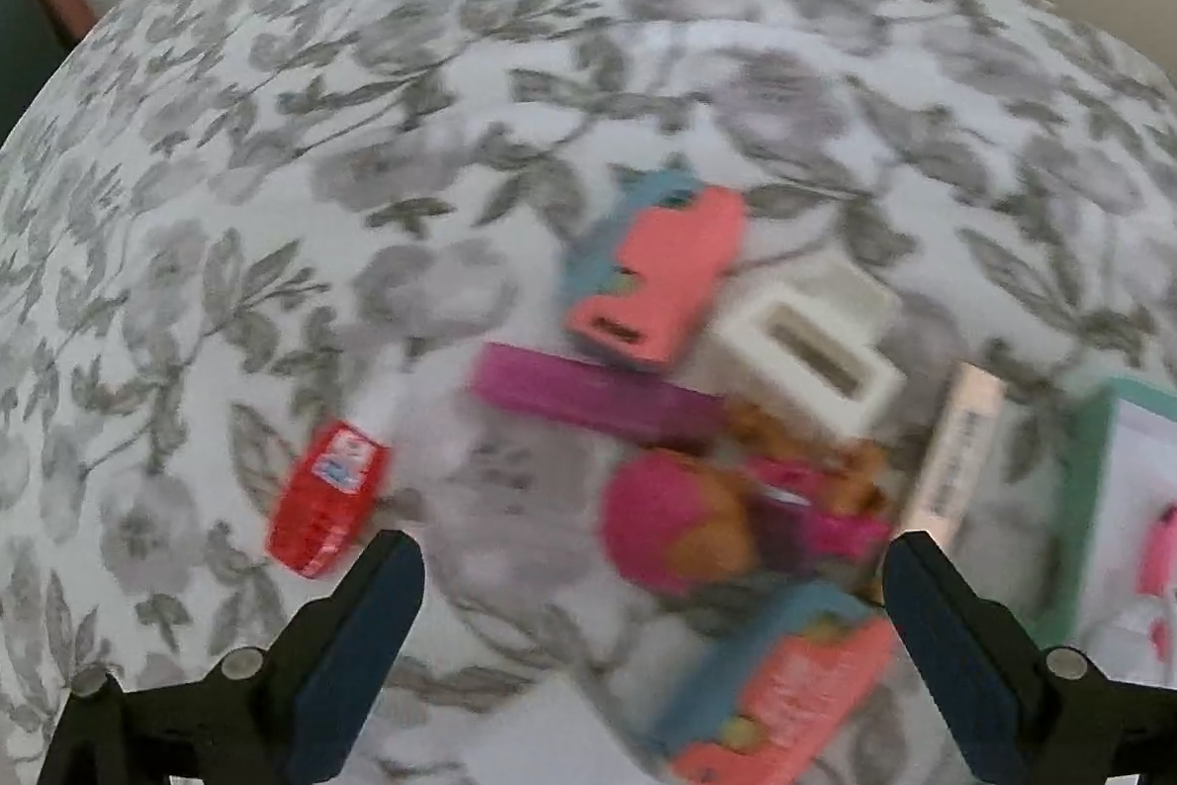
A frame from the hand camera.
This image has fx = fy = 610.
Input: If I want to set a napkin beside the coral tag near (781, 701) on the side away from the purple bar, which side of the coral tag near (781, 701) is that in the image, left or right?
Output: right
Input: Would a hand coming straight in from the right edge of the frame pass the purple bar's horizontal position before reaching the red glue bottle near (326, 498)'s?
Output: yes
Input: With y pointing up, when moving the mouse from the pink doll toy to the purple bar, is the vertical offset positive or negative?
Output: positive
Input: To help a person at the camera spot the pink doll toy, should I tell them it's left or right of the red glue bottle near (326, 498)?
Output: right
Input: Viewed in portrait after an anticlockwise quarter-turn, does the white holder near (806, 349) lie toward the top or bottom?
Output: top
